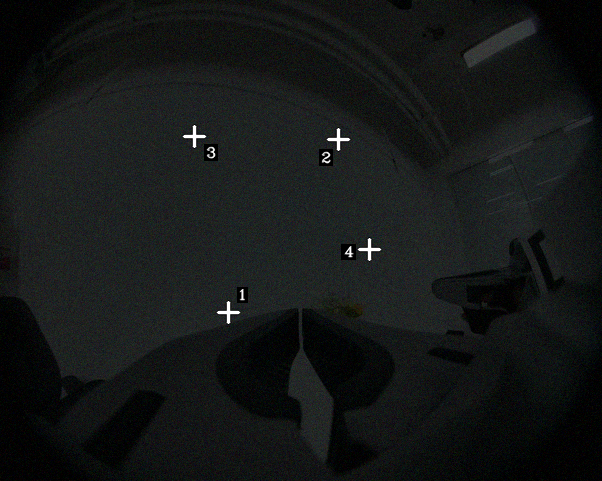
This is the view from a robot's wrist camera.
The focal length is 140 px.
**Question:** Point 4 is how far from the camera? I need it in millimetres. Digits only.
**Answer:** 692

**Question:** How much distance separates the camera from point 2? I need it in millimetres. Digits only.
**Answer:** 805

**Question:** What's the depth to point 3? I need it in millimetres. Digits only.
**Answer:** 420

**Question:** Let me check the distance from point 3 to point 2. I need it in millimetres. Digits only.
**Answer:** 818

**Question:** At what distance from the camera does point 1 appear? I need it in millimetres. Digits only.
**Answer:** 375

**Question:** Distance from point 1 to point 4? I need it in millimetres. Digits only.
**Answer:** 677

